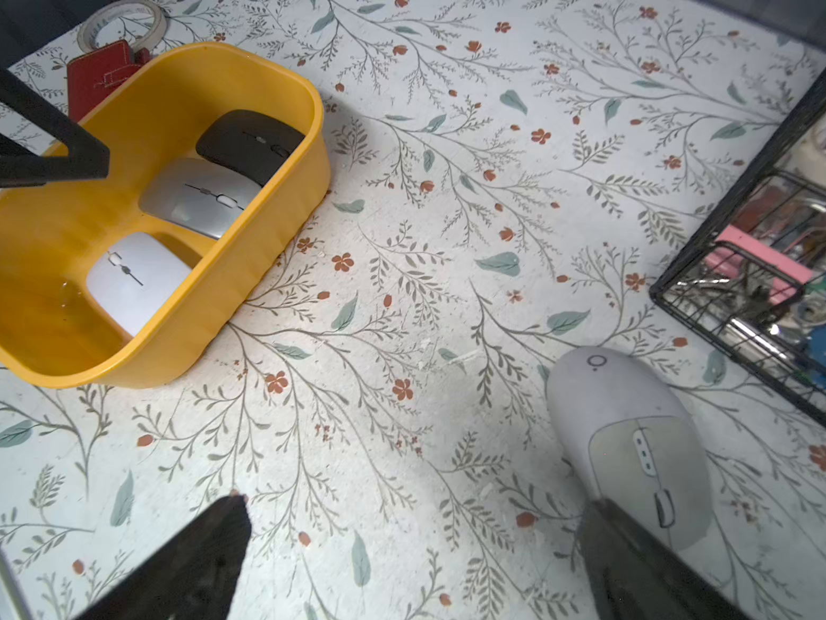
will need to grip the white scroll-wheel mouse located at (x=622, y=421), how wide is it
Options: 12 cm | 3 cm | 6 cm
Answer: 6 cm
How far is the red wallet located at (x=101, y=69) away from the white scroll-wheel mouse located at (x=622, y=421)?
Options: 52 cm | 25 cm | 12 cm | 6 cm
Answer: 52 cm
Please compute the straight-line distance between the black basket located at (x=774, y=315) and the flowery table cover located at (x=541, y=136).
Options: 5 cm | 11 cm | 21 cm
Answer: 21 cm
How far back from the lens is the red wallet?
Options: 21 cm | 35 cm
Answer: 35 cm
Quick one: depth of the flowery table cover?
Options: 15 cm | 22 cm | 31 cm
Answer: 31 cm
